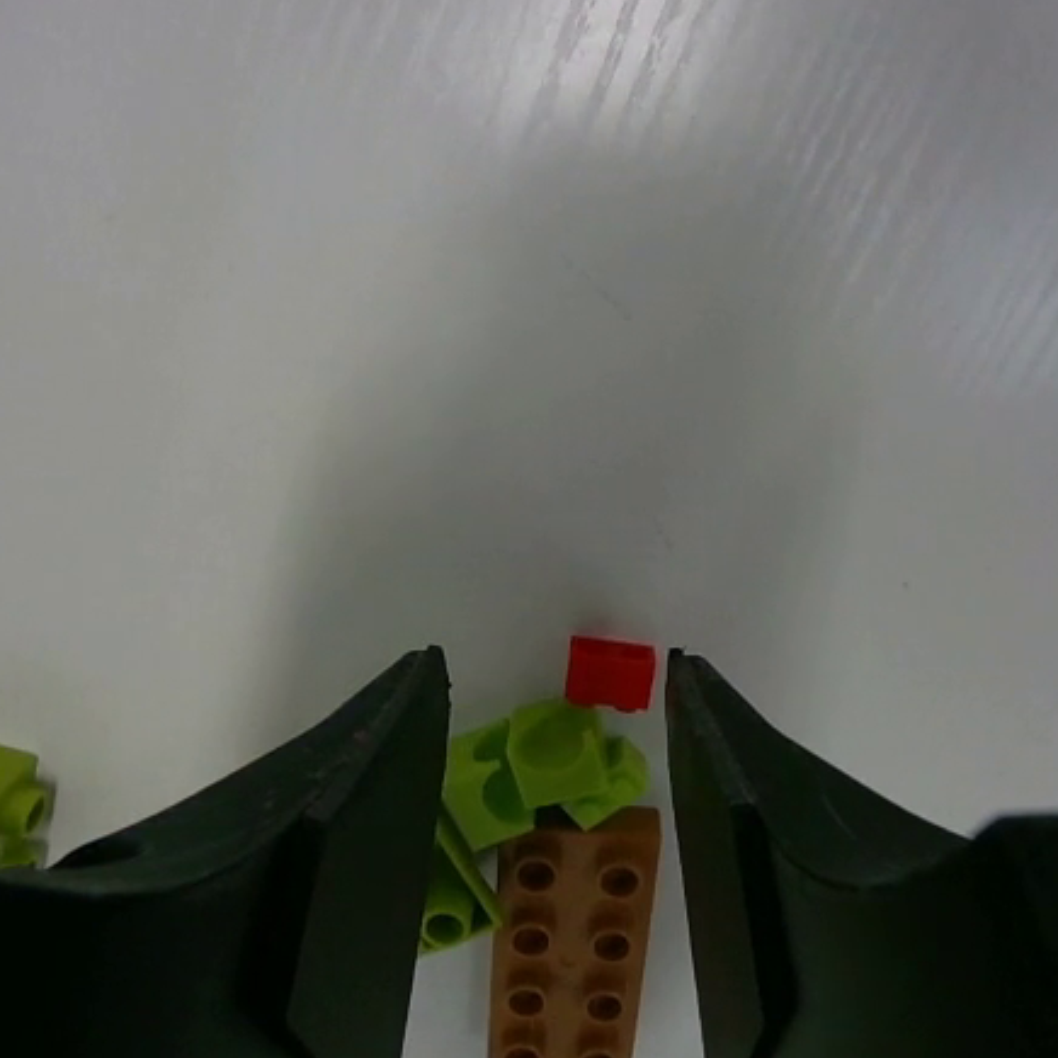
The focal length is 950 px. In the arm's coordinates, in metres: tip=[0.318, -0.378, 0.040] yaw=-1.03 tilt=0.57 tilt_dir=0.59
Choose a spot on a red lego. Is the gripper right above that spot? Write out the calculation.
Red lego: pixel (612, 673)
Going straight down, the gripper lands at: (564, 609)
Gap right in the picture ≈ 0.009 m
Gap up in the picture ≈ -0.010 m
Picture right, in the arm's axes = (cos(yaw), sin(yaw)) = (cos(-1.03), sin(-1.03)) = (0.515, -0.857)
Picture up, in the arm's axes = (-sin(yaw), cos(yaw)) = (0.857, 0.515)
Move = gap right × picture right + gap up × picture up = 0.009 × (0.515, -0.857) + (-0.010) × (0.857, 0.515) = (-0.004, -0.013) m
New position = tip + move = (0.318, -0.378) + (-0.004, -0.013) = (0.314, -0.391) m
Length of the move = √((-0.004)² + (-0.013)²) = 0.014 m
Lined up (within 0.02 m)? 0.014 < 0.02, so yes
